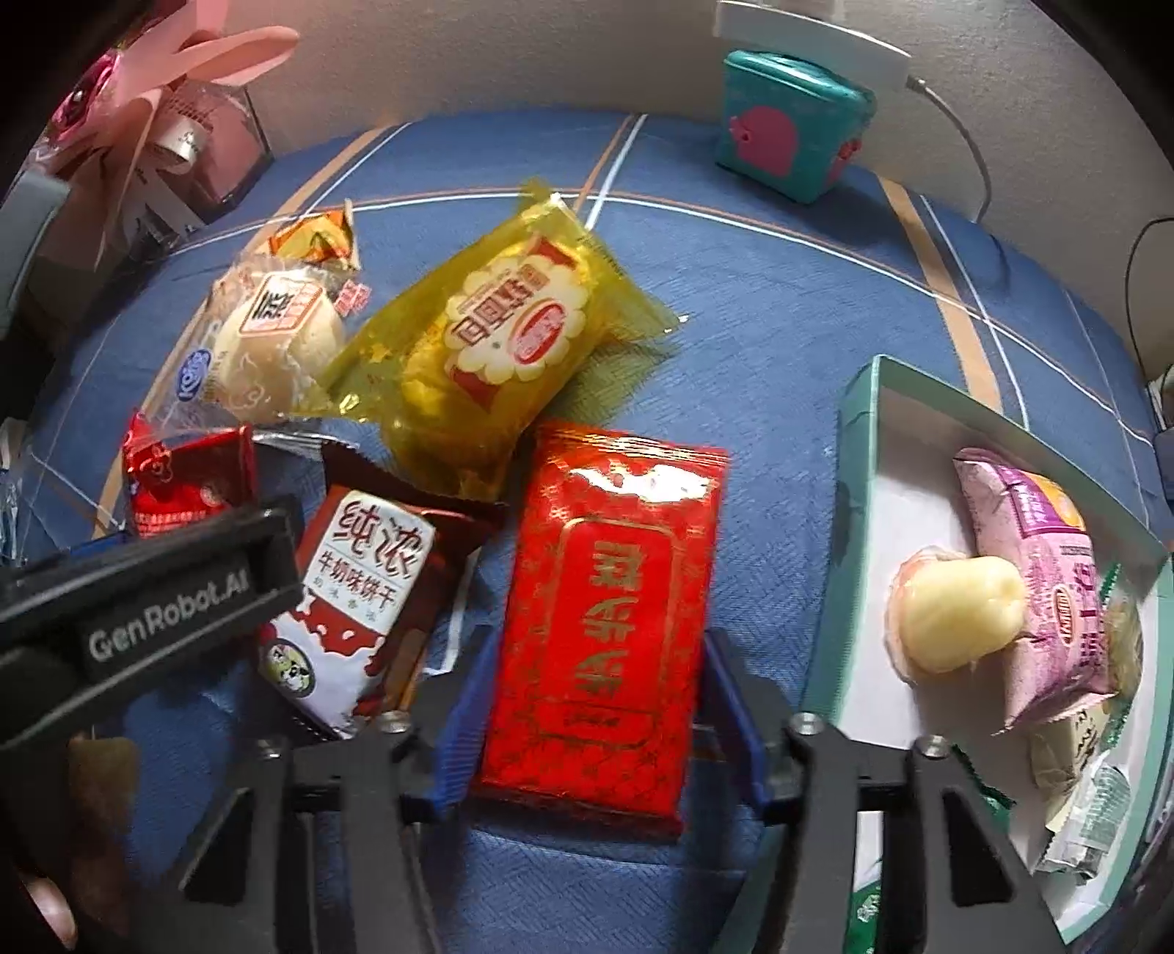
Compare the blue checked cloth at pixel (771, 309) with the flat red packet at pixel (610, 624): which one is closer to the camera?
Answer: The flat red packet is closest.
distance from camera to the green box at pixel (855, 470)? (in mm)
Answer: Somewhere near 118 mm.
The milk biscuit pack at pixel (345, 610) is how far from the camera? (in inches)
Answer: Somewhere near 4.0 in.
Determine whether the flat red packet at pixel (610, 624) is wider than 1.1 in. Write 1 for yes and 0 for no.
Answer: 1
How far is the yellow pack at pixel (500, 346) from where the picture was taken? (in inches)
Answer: The yellow pack at pixel (500, 346) sits about 4.3 in away.
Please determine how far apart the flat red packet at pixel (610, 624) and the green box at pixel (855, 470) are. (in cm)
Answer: Around 8.5 cm.
